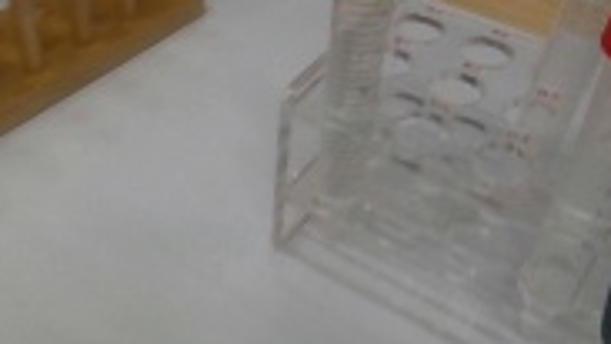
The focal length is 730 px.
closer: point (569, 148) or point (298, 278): Point (569, 148)
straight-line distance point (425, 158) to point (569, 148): 1.6 in
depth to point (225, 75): 13.8 in
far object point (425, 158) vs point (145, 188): Point (145, 188)
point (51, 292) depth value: 9.9 in
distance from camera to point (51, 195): 11.3 in
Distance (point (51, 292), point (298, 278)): 3.5 in
